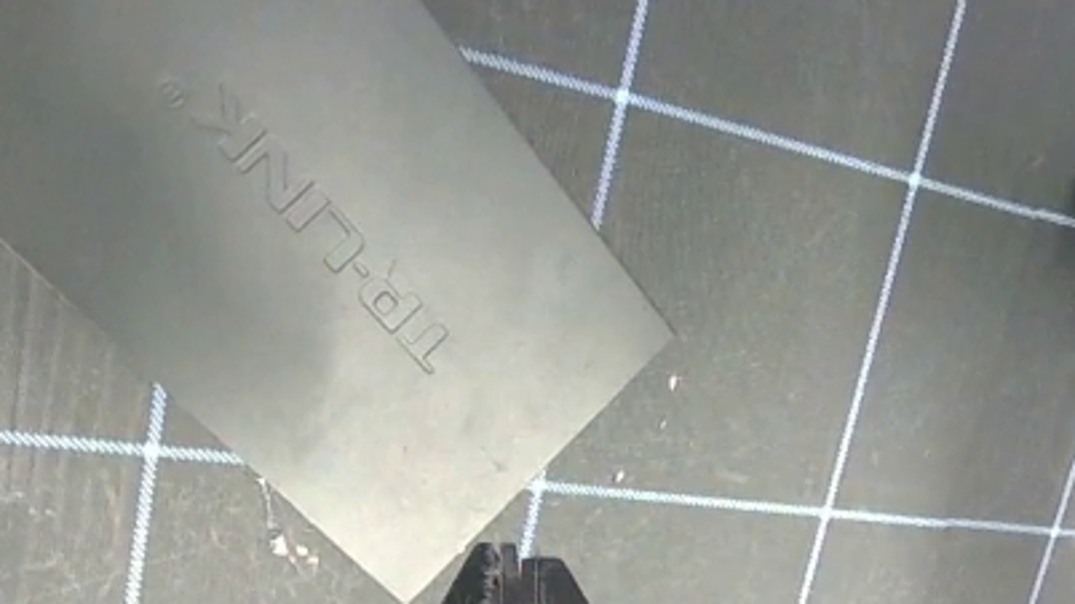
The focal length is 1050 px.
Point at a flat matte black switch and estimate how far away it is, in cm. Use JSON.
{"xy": [271, 196], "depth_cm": 22.6}
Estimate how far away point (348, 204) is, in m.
0.233
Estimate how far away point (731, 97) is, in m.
0.290
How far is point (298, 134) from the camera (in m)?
0.225
